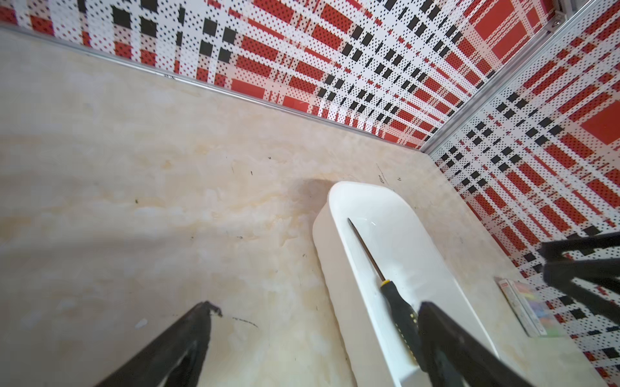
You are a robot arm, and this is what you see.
Camera-to-flat colourful box near (527, 308) range? Tell me briefly.

Roughly 43.6cm.

Seen from the camera, which is farther off, the spot at pixel (208, 280) or the spot at pixel (140, 38)? Answer in a sentence.

The spot at pixel (140, 38) is the farther one.

What distance separates the spot at pixel (123, 227) from the flat colourful box near (527, 308)? Tell me briefly.

Roughly 67.3cm.

Can you tell me whether the spot at pixel (471, 160) or the spot at pixel (303, 91) is closer to the camera? Answer in a sentence.

The spot at pixel (303, 91) is the nearer one.

